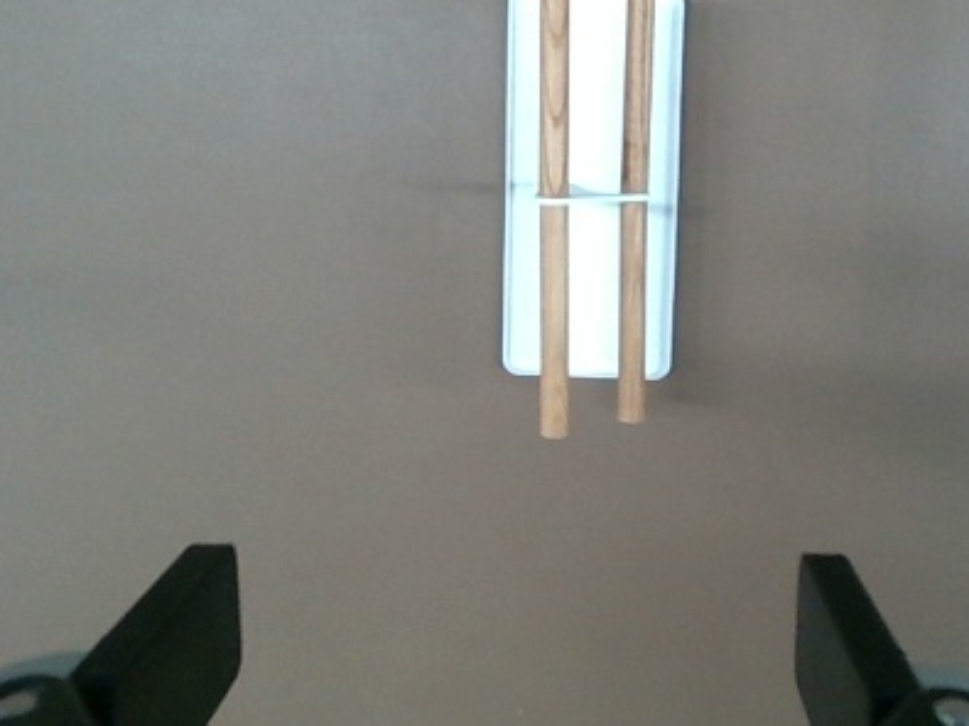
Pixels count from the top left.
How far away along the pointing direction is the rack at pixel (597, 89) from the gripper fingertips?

432 mm ahead.

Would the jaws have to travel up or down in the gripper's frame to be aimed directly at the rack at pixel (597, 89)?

You'd move up.

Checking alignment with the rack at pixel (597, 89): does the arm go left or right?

For the rack at pixel (597, 89), it's right.

